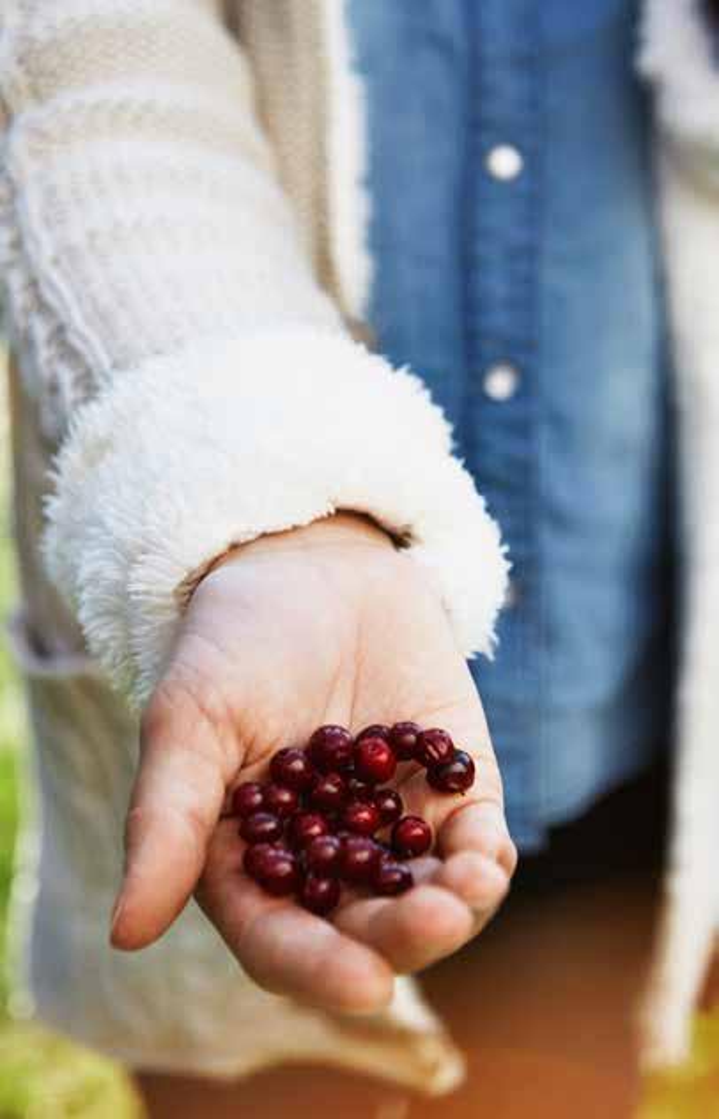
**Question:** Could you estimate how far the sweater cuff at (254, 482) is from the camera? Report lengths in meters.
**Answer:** I'd estimate 0.534 meters.

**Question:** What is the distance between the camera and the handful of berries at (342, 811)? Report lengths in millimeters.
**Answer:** 543 millimeters from the camera.

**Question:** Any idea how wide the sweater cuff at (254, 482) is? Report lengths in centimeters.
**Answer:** Close to 11.6 centimeters.

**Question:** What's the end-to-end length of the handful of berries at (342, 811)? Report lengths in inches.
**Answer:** It's about 2.5 inches long.

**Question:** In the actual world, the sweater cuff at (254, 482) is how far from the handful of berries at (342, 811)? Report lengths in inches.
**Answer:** Just about 3.8 inches.

